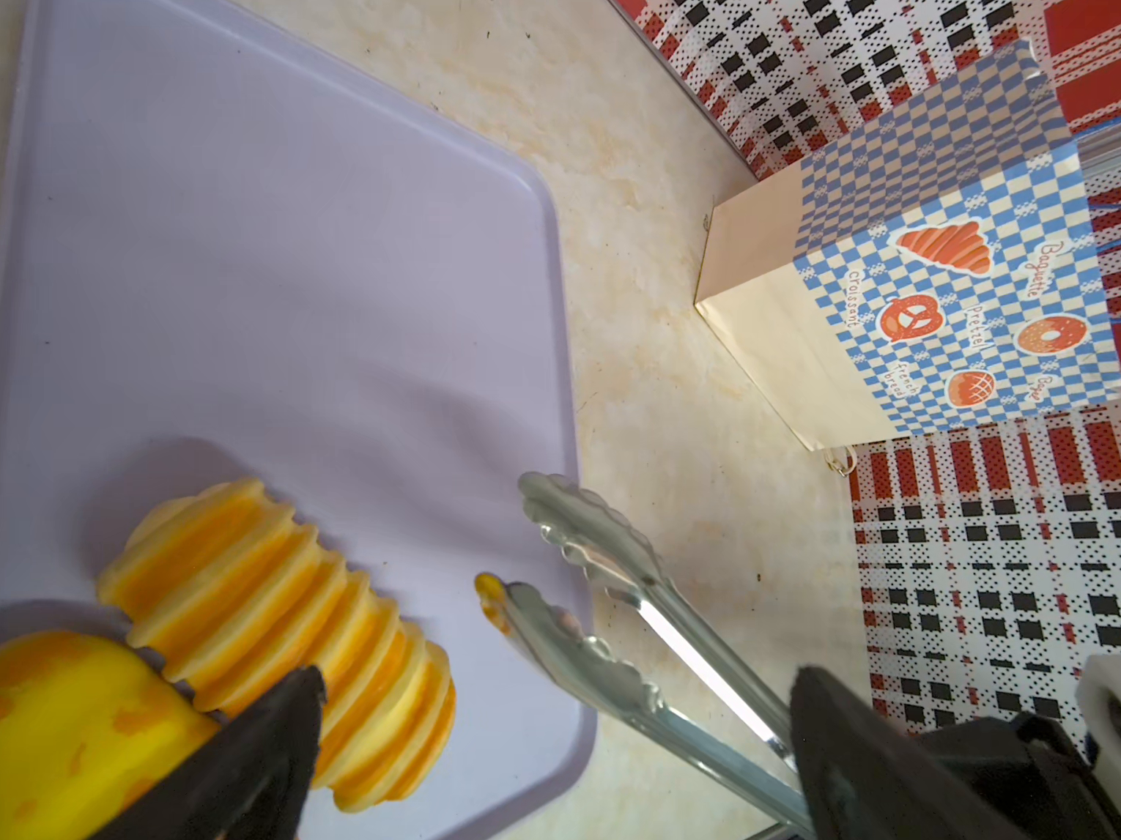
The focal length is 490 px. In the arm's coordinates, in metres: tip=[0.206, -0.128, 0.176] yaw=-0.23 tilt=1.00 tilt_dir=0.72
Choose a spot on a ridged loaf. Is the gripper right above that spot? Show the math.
Ridged loaf: pixel (268, 590)
Where the gripper would land: (321, 638)
Gap right in the picture ~ -0.020 m
Gap up in the picture ~ 0.017 m
Picture right, in the arm's axes = (cos(yaw), sin(yaw)) = (cos(-0.23), sin(-0.23)) = (0.974, -0.228)
Picture up, in the arm's axes = (-sin(yaw), cos(yaw)) = (0.228, 0.974)
Move = gap right * picture right + gap up * picture up = -0.020 * (0.974, -0.228) + 0.017 * (0.228, 0.974) = (-0.016, 0.021) m
Goal = tip + move = (0.206, -0.128) + (-0.016, 0.021) = (0.190, -0.107) m
Length of the move = sqrt((-0.016)**2 + 0.021**2) = 0.026 m
Lined up (within 0.02 m)? 0.026 >= 0.02, so no
